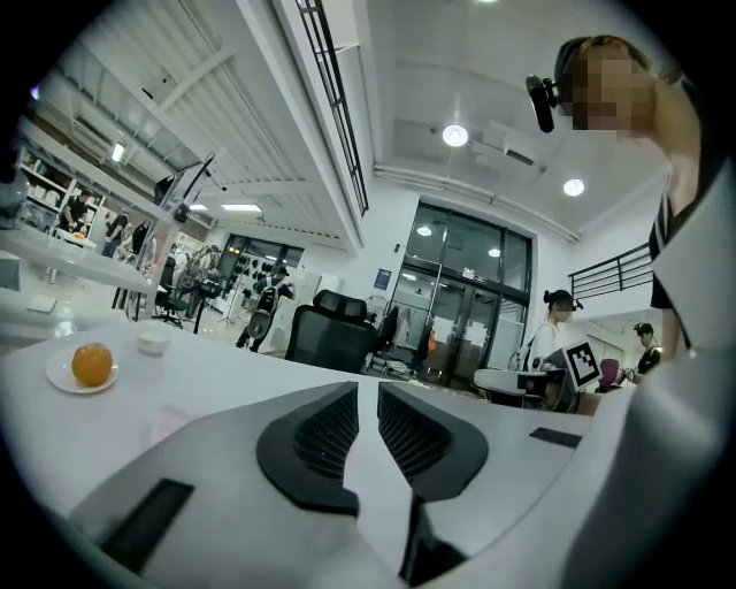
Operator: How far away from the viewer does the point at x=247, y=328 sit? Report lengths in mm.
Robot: approximately 2626 millimetres
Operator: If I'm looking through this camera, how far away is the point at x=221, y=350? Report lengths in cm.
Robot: approximately 46.7 centimetres
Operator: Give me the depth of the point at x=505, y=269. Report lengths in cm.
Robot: approximately 403.4 centimetres
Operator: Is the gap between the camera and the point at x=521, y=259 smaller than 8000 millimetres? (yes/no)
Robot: yes
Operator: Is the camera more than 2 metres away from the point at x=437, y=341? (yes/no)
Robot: yes
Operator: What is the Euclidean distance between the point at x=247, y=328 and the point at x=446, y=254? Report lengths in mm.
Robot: approximately 4705 millimetres
